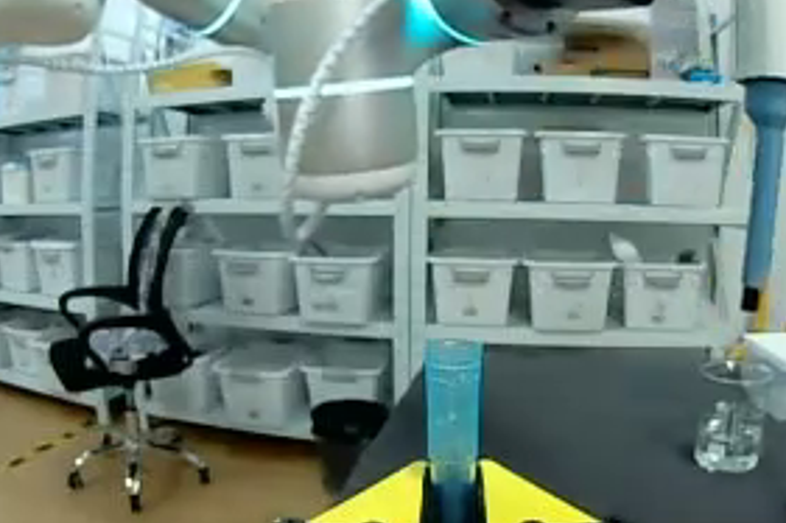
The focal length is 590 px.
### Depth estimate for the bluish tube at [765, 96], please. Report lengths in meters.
The depth is 0.19 meters.

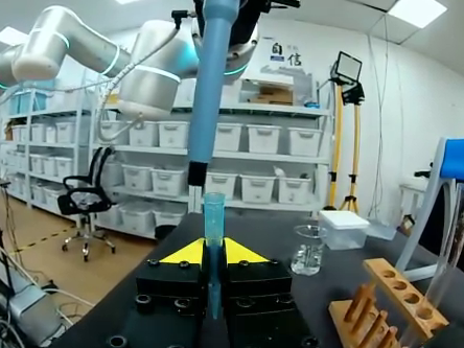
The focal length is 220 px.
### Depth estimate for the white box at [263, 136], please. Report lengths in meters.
The depth is 1.80 meters.

